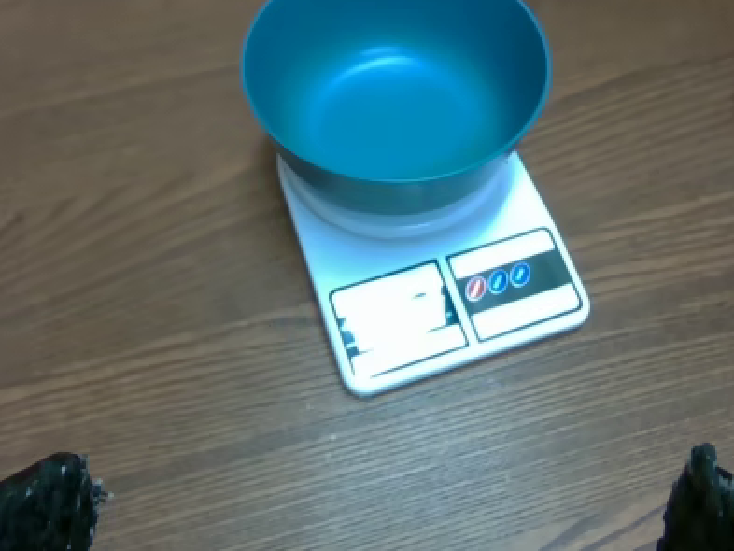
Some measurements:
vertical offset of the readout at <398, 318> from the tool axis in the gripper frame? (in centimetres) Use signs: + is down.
10
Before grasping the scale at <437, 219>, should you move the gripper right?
Yes
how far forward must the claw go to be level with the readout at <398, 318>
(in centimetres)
23
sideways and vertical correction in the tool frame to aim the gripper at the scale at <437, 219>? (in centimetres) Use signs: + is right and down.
(3, 5)
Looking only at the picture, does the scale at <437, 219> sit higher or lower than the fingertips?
Higher
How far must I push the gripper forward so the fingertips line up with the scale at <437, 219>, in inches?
10
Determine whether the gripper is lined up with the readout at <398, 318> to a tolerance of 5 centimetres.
No
